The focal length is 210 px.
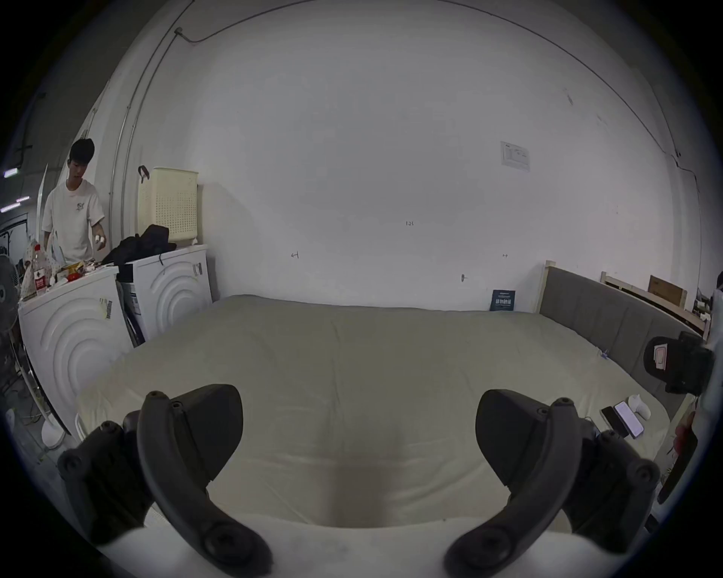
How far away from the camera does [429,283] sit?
1.17m

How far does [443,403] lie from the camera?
18.53 inches

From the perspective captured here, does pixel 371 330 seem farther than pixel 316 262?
No

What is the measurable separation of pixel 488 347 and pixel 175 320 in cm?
150.5

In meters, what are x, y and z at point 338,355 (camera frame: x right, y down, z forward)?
(-0.077, 0.218, 0.680)

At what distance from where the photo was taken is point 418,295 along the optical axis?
1.19 m

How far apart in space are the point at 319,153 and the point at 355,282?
0.76 m

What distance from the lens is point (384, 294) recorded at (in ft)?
3.95

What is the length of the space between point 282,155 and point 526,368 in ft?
5.08

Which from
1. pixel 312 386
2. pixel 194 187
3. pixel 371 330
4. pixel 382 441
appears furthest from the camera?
pixel 194 187

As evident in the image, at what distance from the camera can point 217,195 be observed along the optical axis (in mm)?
1115

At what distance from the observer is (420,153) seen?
3.217ft

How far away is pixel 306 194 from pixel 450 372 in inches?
43.02

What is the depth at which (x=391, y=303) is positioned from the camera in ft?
3.98

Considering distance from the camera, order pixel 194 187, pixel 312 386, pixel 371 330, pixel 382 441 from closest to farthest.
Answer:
pixel 382 441
pixel 312 386
pixel 371 330
pixel 194 187

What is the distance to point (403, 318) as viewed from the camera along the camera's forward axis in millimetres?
1005

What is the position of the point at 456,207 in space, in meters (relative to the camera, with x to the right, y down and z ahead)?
(0.522, -0.456, 1.047)

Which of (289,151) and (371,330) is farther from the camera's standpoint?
(289,151)

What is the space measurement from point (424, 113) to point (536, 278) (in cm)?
122.5

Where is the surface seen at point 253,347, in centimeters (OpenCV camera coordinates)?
(-38.3, 20.5, 67.5)

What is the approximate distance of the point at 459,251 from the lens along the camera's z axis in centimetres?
111.2

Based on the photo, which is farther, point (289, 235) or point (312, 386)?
point (289, 235)

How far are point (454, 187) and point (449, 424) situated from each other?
43.68 inches
